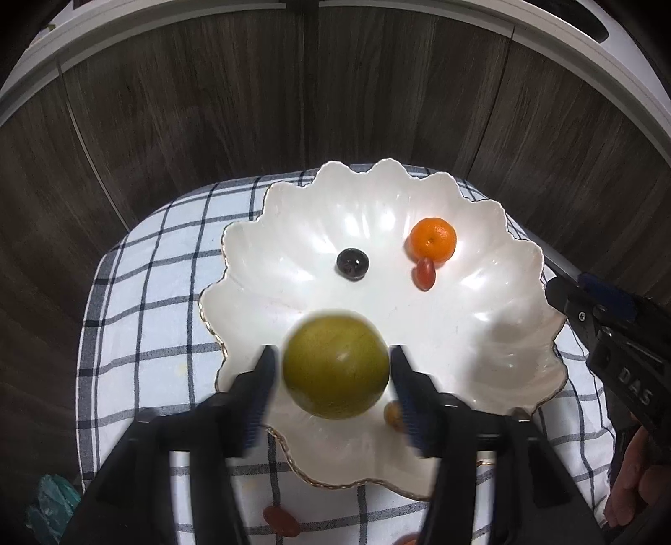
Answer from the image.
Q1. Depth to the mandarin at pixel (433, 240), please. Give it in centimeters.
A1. 22.1cm

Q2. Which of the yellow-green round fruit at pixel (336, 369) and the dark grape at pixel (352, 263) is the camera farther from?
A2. the dark grape

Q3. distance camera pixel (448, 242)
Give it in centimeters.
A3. 22.0cm

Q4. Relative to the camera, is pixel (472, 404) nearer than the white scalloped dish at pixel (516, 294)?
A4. yes

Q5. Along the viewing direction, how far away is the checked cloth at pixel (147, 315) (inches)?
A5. 8.2in

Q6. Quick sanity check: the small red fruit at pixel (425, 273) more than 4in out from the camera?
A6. yes

